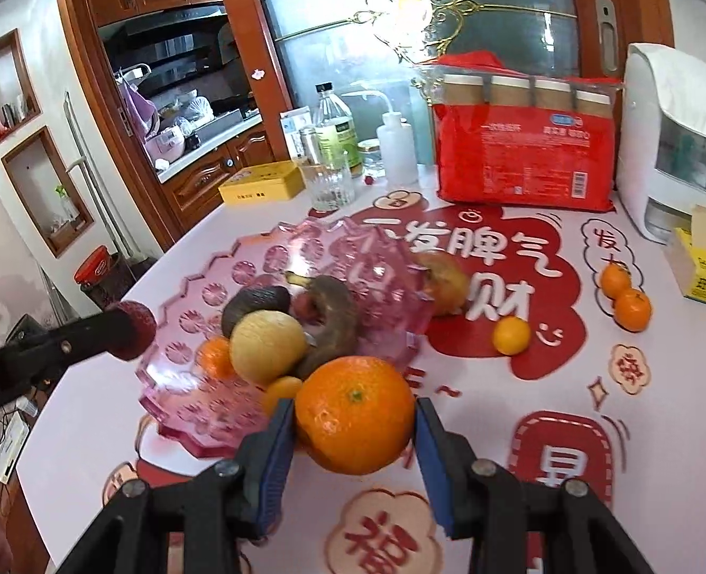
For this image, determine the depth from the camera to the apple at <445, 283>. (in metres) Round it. about 0.28 m
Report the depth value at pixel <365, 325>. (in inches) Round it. about 12 in
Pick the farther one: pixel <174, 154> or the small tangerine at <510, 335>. pixel <174, 154>
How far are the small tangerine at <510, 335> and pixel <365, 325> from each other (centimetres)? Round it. about 13 cm
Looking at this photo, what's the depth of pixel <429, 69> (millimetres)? about 367 mm
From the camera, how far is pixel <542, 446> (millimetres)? about 194 mm
